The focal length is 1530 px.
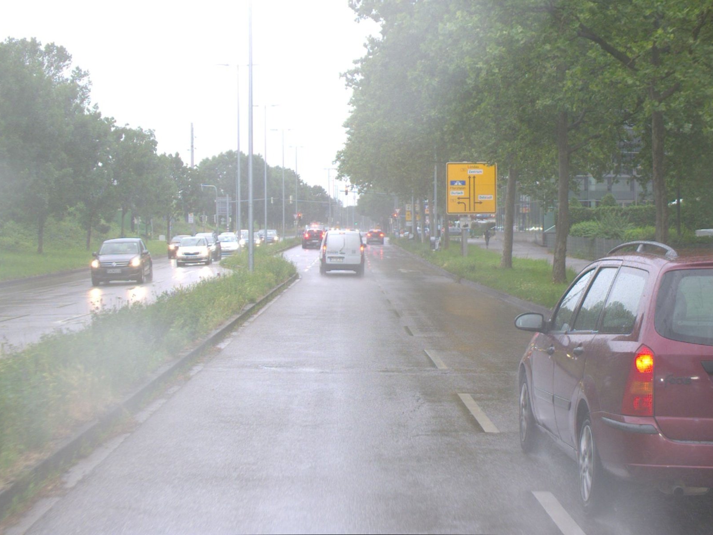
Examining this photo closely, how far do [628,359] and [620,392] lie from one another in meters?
0.16

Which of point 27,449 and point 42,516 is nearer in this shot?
point 42,516

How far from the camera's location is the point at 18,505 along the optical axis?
26.4 ft

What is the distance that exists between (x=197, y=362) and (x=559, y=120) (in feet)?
98.0

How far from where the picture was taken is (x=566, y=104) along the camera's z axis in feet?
135

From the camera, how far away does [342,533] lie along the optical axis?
309 inches

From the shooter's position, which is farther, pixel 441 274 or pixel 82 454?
pixel 441 274

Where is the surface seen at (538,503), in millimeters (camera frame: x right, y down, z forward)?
(1039, 1338, 8722)

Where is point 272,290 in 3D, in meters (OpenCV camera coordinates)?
(-1.92, 0.52, 34.97)

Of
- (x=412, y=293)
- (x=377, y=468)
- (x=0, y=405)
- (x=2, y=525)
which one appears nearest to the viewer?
(x=2, y=525)

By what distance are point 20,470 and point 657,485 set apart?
11.8 feet

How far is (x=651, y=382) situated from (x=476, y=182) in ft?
236

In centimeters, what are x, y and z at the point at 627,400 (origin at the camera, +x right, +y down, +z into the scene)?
(127, 62, 717)

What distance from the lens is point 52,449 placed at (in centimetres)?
955

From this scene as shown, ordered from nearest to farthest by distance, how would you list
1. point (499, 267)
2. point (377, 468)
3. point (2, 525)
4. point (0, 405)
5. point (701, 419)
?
point (701, 419) < point (2, 525) < point (0, 405) < point (377, 468) < point (499, 267)

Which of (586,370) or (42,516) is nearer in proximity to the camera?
(586,370)

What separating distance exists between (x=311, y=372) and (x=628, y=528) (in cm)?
986

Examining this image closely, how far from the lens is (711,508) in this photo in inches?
276

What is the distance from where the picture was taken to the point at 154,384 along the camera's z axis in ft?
46.1

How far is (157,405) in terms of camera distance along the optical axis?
1347cm

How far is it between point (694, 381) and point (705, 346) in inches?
6.8

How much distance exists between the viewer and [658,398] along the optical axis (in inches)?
278

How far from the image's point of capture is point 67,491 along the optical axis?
9.09 metres
